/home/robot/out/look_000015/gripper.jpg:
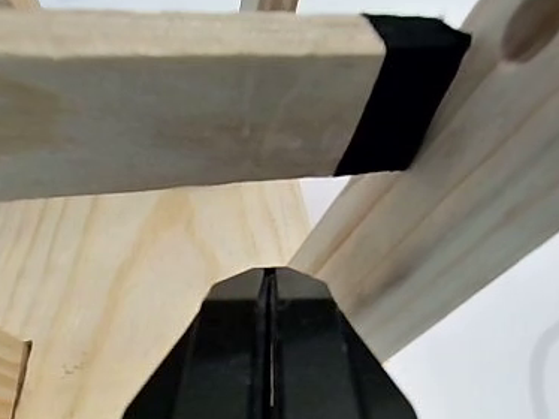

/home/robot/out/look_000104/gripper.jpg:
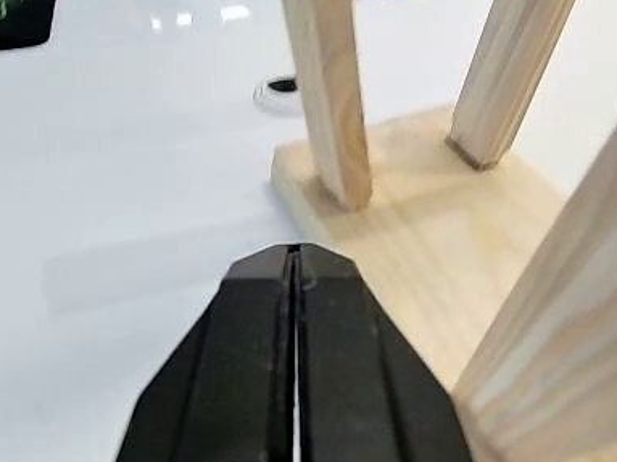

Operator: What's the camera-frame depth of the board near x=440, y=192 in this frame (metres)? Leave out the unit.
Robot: 0.271
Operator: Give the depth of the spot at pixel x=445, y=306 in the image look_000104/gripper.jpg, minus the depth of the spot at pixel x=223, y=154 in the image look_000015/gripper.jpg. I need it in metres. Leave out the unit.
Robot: 0.146
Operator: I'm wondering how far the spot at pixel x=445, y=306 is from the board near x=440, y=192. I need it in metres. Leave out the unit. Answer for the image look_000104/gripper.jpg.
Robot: 0.076
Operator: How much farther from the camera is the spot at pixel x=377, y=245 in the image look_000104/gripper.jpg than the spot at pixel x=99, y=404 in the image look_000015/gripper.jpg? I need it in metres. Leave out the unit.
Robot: 0.101
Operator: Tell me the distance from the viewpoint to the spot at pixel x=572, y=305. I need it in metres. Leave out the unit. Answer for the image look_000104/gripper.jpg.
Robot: 0.115
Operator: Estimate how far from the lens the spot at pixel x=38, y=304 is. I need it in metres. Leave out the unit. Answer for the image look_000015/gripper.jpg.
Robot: 0.174
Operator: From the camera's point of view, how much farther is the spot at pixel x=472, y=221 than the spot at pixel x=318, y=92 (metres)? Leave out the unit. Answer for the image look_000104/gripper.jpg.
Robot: 0.046
